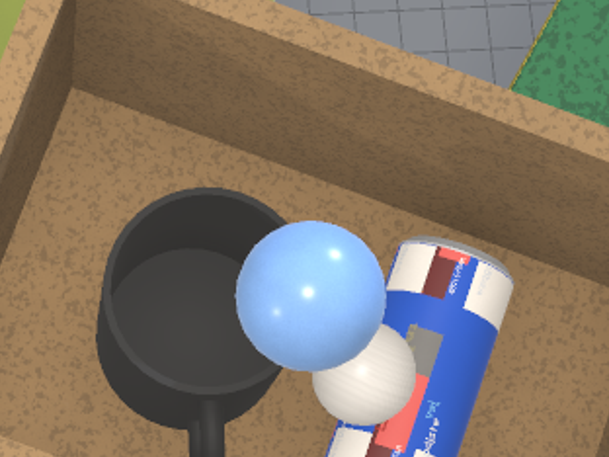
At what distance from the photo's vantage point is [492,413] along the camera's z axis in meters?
0.976

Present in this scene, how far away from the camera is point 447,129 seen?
33.88 inches

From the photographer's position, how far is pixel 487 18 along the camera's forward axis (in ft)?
3.344

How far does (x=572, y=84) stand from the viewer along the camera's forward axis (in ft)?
3.217

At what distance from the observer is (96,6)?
34.08 inches

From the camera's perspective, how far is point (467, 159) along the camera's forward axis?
34.94 inches

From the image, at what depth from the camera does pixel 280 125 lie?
3.060 ft
